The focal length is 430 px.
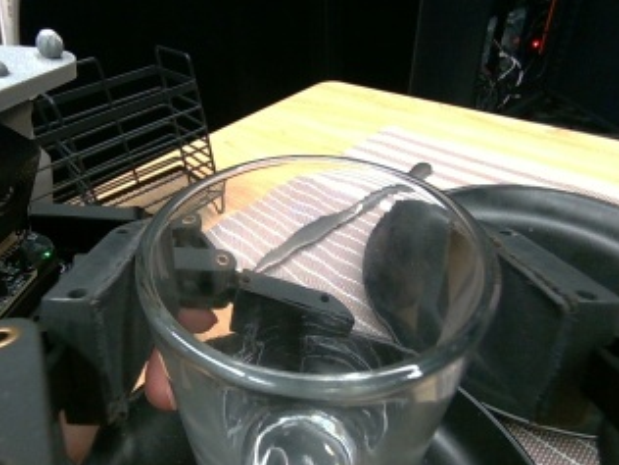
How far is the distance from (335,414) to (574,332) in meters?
0.04

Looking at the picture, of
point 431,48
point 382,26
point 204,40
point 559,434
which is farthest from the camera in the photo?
point 431,48

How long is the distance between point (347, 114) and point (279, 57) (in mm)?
1015

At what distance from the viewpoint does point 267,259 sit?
11.9cm

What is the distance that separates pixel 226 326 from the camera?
0.396 feet

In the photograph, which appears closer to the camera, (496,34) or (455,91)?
(455,91)

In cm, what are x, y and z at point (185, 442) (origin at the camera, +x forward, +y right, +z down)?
(21.0, -6.3, 10.6)

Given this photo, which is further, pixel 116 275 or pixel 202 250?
pixel 202 250

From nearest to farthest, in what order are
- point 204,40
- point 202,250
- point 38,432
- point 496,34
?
point 38,432 → point 202,250 → point 204,40 → point 496,34

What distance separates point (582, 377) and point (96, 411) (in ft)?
0.28

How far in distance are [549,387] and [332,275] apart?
0.191 feet

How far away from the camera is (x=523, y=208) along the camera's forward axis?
349 mm

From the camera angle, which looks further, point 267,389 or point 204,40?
point 204,40

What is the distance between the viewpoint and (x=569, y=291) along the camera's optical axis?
0.250 feet

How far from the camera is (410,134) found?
50.8cm

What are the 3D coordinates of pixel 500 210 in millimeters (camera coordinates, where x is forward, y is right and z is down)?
(352, 151, -17)

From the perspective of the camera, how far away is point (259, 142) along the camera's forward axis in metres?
0.52

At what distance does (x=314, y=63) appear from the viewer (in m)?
1.49

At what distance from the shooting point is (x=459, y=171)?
1.426ft

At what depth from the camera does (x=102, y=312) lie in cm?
6.6

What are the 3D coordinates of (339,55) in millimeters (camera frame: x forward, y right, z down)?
(1473, 101, -607)

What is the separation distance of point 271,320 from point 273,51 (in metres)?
1.47

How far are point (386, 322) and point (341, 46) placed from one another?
1496mm
